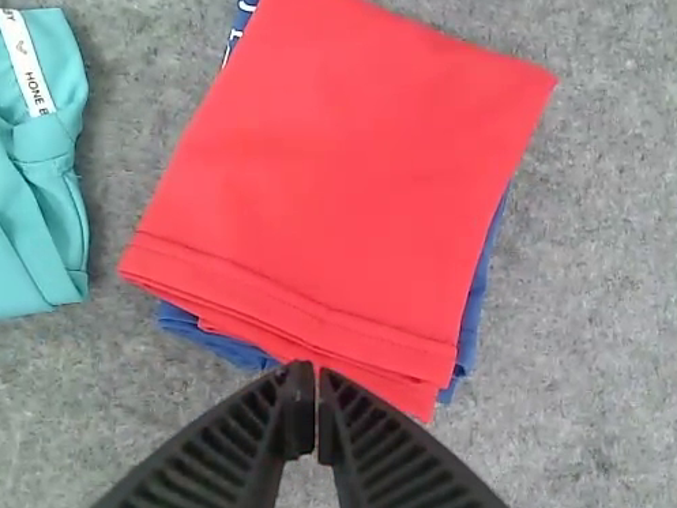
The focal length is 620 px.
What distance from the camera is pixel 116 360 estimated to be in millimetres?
278

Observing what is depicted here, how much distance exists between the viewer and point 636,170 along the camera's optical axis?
1.137 feet

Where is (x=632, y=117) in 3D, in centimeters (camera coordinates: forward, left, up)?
(34.8, -16.4, 7.6)

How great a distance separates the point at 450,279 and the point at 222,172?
102mm

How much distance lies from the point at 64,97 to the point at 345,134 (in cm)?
12.3

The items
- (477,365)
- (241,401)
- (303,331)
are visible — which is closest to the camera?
(241,401)

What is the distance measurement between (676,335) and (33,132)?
1.118ft

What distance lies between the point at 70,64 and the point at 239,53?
0.075 m

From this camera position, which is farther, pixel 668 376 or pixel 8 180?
pixel 668 376

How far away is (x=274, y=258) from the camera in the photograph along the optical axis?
243mm

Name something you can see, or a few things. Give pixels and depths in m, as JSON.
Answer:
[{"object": "red shirt", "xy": [346, 185], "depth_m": 0.255}, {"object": "teal collar", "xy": [42, 140], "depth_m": 0.262}]

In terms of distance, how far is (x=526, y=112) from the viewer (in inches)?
10.71

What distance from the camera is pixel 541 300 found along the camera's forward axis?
32.9cm

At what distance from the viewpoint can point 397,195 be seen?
0.257 metres

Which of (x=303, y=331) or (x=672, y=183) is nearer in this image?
(x=303, y=331)

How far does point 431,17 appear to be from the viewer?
0.324 meters

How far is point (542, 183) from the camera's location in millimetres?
333

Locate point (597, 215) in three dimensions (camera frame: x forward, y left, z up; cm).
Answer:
(33.9, -14.1, 2.1)
